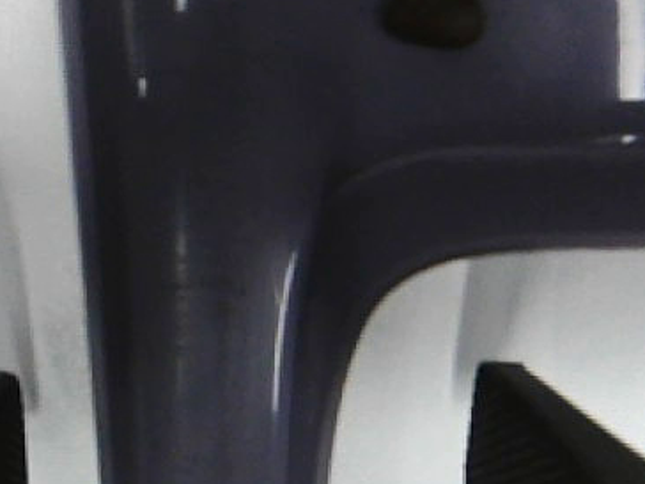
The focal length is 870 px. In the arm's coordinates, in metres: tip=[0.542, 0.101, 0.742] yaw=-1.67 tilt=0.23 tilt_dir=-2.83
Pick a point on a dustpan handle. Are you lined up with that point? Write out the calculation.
Dustpan handle: at (213, 399)
Going straight down, the gripper lands at: (234, 365)
Gap right in the image ~ -0.003 m
Gap up in the image ~ -0.006 m
Image right, in the arm's axes = (cos(yaw), sin(yaw)) = (cos(-1.67), sin(-1.67)) = (-0.099, -0.995)
Image up, in the arm's axes = (-sin(yaw), cos(yaw)) = (0.995, -0.099)
Move = gap right * image right + gap up * image up = -0.003 * (-0.099, -0.995) + (-0.006) * (0.995, -0.099) = (-0.006, 0.004) m
Target = tip + move = (0.542, 0.101) + (-0.006, 0.004) = (0.536, 0.105) m
Length of the move = sqrt((-0.006)**2 + 0.004**2) = 0.007 m
Lined up (within 0.02 m)? 0.007 < 0.02, so yes
